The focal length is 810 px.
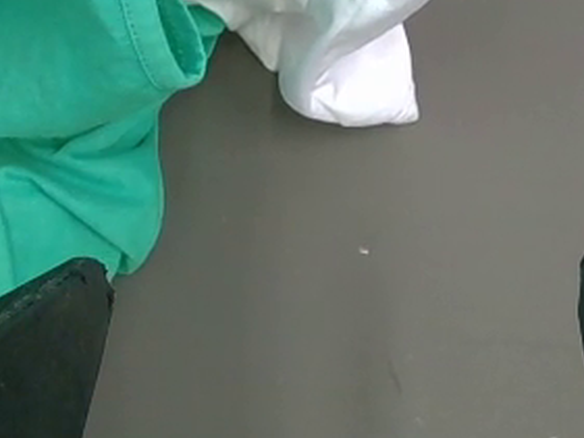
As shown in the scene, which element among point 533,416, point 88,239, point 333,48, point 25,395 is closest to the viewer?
point 25,395

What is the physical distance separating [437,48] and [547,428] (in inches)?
7.90

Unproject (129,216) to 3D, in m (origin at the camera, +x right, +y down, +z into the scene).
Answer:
(-0.068, -0.001, 0.348)

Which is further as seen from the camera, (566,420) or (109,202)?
(566,420)

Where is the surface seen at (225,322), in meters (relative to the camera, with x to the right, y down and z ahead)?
(-0.029, 0.046, 0.370)

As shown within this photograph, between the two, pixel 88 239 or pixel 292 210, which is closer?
pixel 88 239

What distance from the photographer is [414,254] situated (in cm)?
38.9

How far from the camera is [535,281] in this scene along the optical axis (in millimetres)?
389

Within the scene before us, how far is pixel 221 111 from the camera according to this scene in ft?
1.331

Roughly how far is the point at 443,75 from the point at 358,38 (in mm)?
136

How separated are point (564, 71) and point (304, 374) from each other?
0.713 ft

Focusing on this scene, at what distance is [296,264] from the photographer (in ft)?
1.254

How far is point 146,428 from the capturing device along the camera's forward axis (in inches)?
13.88

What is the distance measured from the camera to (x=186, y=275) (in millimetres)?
376

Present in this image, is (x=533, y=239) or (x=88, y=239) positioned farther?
(x=533, y=239)

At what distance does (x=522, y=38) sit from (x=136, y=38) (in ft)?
0.887

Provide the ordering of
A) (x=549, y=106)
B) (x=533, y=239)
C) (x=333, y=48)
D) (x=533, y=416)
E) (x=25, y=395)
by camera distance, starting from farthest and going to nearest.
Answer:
(x=549, y=106) > (x=533, y=239) > (x=533, y=416) > (x=333, y=48) > (x=25, y=395)

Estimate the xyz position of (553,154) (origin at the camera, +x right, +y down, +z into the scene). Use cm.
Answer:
(13.6, -3.4, 41.3)

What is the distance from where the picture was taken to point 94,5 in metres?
0.227

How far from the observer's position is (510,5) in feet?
1.458

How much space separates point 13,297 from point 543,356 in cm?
30.6

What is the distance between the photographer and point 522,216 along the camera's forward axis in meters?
0.400

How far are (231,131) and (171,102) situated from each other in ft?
0.111
